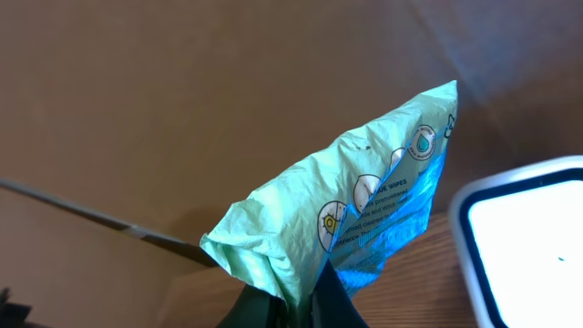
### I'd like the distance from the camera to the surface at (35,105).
Approx. 28.3 centimetres

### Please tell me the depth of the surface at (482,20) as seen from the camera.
Approx. 14.9 centimetres

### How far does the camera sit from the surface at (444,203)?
Approx. 28.4 centimetres

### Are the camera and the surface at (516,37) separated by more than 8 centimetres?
Yep

